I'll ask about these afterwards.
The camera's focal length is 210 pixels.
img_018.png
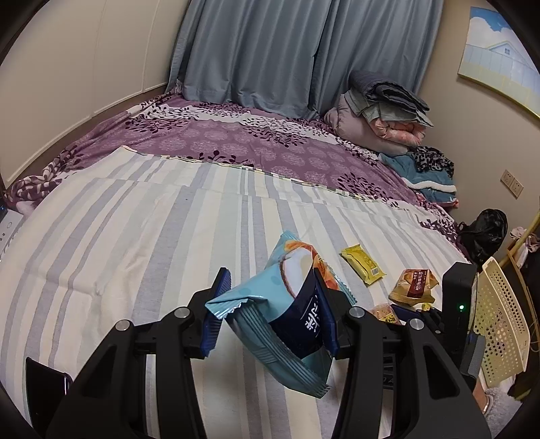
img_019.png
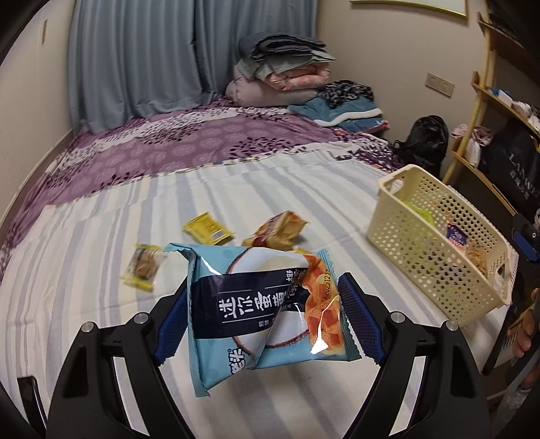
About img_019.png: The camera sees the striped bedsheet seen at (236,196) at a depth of 414 mm.
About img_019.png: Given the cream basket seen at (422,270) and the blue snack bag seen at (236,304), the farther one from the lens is the cream basket.
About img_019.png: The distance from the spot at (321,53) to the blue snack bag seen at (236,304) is 1467 mm.
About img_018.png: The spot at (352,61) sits 1121 mm from the camera.
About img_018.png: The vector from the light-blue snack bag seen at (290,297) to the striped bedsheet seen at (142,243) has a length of 244 mm.
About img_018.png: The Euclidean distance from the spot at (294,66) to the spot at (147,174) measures 1163 mm.
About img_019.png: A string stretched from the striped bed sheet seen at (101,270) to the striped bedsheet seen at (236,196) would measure 295 mm.
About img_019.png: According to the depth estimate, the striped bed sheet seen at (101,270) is 252 mm from the camera.
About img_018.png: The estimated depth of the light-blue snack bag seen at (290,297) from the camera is 85 mm.
